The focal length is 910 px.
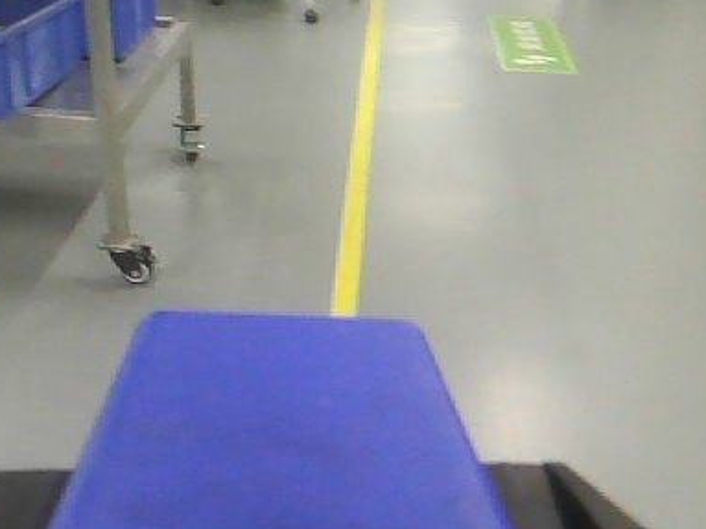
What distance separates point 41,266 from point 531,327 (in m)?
1.089

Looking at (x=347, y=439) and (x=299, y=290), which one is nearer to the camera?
(x=347, y=439)

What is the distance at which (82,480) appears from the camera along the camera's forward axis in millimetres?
84

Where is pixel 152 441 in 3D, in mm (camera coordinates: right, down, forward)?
(-20, 18, 90)

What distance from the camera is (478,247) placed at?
227.2 centimetres

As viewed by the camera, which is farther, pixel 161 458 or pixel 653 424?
pixel 653 424

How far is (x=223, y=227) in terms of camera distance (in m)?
2.242

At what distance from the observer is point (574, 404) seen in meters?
1.760

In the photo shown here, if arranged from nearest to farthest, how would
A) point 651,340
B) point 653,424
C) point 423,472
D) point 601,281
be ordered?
point 423,472, point 653,424, point 651,340, point 601,281

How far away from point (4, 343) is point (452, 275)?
1.008 meters

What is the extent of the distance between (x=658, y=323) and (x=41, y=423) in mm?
1193

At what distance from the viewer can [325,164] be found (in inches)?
103.37

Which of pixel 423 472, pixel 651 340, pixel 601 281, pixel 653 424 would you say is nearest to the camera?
pixel 423 472

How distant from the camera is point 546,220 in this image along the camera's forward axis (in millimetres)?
2425

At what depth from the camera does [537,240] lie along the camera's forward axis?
232.9 cm

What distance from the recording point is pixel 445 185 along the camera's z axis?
2558mm

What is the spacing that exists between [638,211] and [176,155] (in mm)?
1268

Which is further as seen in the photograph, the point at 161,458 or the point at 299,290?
the point at 299,290

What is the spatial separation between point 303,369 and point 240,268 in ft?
6.519

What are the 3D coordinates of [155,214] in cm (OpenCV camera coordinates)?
(-49.5, -12.6, 226.7)

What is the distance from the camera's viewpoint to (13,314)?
1.846m

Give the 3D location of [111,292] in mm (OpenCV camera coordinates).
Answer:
(-526, 60, 1958)

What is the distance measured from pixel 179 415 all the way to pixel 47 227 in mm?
2198
